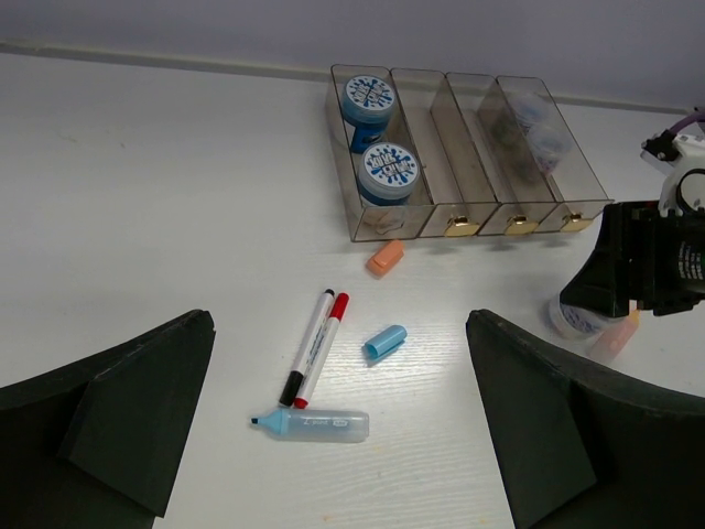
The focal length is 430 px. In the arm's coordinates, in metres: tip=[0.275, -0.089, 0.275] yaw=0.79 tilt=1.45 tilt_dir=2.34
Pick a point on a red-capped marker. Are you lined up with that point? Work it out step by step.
Red-capped marker: pixel (302, 399)
Spot straight below the gripper: (288, 448)
Offset right in the picture ≈ 0.009 m
Offset up in the picture ≈ 0.040 m
Picture right, in the arm's axes = (cos(yaw), sin(yaw)) = (cos(0.79), sin(0.79)) = (0.704, 0.710)
Picture up, in the arm's axes = (-sin(yaw), cos(yaw)) = (-0.710, 0.704)
Move = offset right · picture right + offset up · picture up = 0.009 · (0.704, 0.710) + 0.040 · (-0.710, 0.704) = (-0.022, 0.035) m
Target = tip + move = (0.275, -0.089) + (-0.022, 0.035) = (0.253, -0.054) m
Distance to move = √((-0.022)² + 0.035²) = 0.041 m
Lined up (within 0.02 m)? 0.041 ≥ 0.02, so no
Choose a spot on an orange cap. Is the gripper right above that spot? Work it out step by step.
Orange cap: pixel (382, 261)
Spot straight below the gripper: (288, 448)
Offset right in the picture ≈ 0.084 m
Offset up in the picture ≈ 0.186 m
Picture right, in the arm's axes = (cos(yaw), sin(yaw)) = (cos(0.79), sin(0.79)) = (0.704, 0.710)
Picture up, in the arm's axes = (-sin(yaw), cos(yaw)) = (-0.710, 0.704)
Move = offset right · picture right + offset up · picture up = 0.084 · (0.704, 0.710) + 0.186 · (-0.710, 0.704) = (-0.073, 0.191) m
Target = tip + move = (0.275, -0.089) + (-0.073, 0.191) = (0.202, 0.102) m
Distance to move = √((-0.073)² + 0.191²) = 0.204 m
Lined up (within 0.02 m)? 0.204 ≥ 0.02, so no
